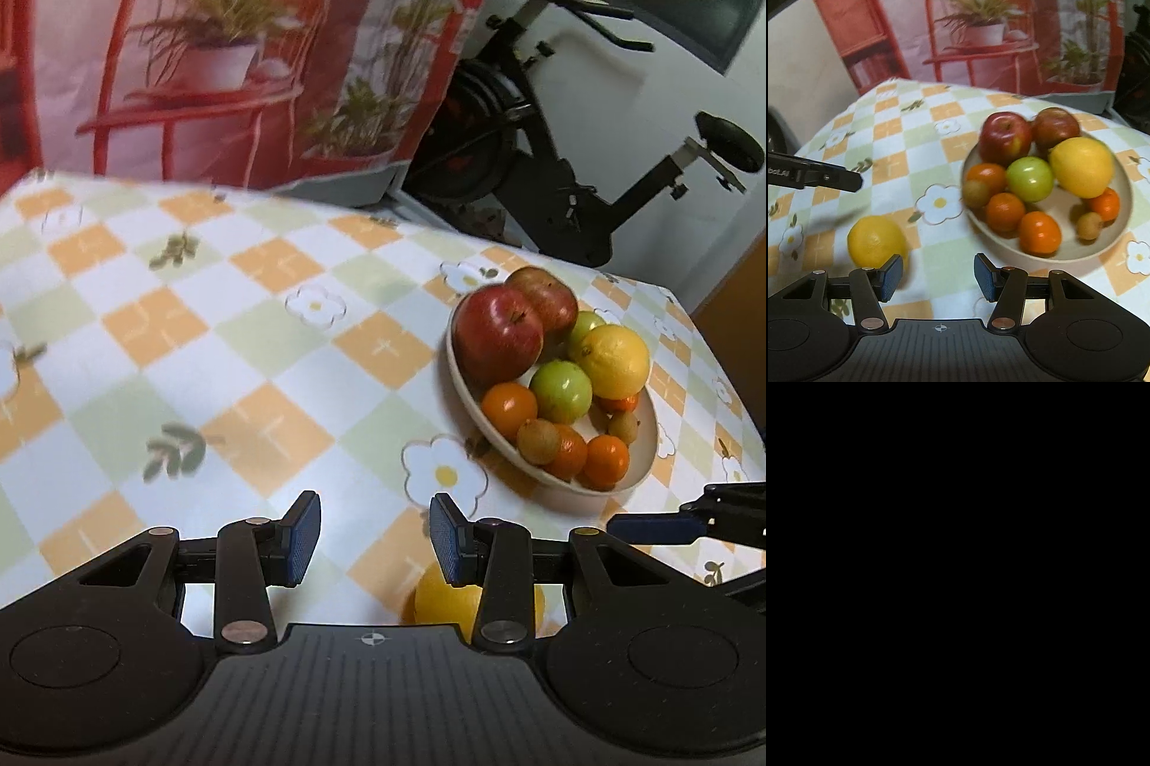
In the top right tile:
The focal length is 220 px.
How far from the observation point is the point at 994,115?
242mm

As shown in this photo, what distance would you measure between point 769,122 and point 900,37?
34.19 inches

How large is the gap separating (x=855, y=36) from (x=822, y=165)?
707mm

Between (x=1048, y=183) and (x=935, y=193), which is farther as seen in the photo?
(x=935, y=193)

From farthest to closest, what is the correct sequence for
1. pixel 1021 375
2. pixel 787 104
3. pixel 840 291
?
1. pixel 787 104
2. pixel 840 291
3. pixel 1021 375

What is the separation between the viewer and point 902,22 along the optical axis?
0.58 m

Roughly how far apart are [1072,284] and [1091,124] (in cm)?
32.5

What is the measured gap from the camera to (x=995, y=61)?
0.76 metres

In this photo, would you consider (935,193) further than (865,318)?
Yes

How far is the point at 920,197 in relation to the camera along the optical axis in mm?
264

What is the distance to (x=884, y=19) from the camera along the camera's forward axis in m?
0.56

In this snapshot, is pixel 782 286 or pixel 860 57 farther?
pixel 860 57

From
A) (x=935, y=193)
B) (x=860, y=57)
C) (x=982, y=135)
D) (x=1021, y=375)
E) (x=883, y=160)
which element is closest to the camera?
(x=1021, y=375)

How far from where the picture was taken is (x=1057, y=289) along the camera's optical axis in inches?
2.91

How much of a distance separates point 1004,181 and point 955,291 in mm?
116

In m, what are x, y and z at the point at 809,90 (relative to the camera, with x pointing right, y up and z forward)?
(-0.785, 0.568, 0.919)

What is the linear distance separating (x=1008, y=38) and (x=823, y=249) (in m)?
0.88

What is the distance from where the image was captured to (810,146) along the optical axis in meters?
0.41

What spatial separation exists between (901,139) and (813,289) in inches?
12.05

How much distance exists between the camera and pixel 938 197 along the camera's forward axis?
0.26 m

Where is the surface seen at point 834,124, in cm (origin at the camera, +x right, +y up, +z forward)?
(-28.9, 16.4, 45.3)

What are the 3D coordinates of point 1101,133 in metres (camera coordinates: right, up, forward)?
(0.225, 0.093, 0.292)

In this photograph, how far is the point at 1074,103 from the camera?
3.166ft
